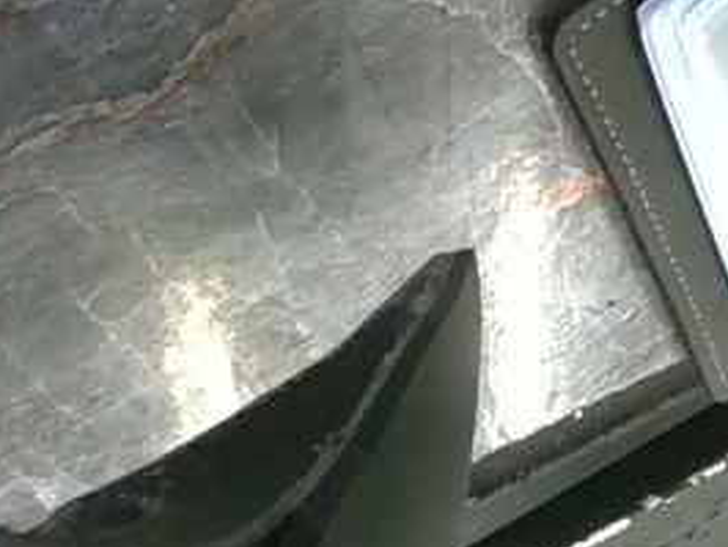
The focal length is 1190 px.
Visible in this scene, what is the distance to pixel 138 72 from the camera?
138 mm

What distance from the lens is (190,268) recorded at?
156mm

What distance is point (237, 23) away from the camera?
0.140 metres

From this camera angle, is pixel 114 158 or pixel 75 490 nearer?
pixel 114 158

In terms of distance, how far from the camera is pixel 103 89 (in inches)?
5.39

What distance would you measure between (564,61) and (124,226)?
2.43 inches

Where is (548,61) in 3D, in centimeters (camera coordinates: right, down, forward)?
(2.6, -3.0, 16.6)

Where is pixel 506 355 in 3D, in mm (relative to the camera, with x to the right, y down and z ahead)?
(24, 13, 196)

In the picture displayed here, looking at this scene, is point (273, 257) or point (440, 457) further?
point (273, 257)

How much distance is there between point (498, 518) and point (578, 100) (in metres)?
0.092

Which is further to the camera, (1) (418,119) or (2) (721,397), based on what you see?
(2) (721,397)

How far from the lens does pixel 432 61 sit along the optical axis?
6.15 inches

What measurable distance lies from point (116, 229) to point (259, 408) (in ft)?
0.179

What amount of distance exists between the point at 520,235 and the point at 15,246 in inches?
2.86

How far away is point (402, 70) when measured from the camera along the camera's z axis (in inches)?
6.07

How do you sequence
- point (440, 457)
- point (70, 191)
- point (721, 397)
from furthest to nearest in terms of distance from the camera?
1. point (721, 397)
2. point (70, 191)
3. point (440, 457)

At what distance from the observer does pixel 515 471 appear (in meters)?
0.219

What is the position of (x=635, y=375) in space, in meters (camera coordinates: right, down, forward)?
(0.050, 0.019, 0.217)

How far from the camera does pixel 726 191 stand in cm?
18.6

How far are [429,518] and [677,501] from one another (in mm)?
153

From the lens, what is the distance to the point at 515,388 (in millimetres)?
201

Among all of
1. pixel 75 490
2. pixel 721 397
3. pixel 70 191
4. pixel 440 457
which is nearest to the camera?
pixel 440 457

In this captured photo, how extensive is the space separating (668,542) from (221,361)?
129 mm
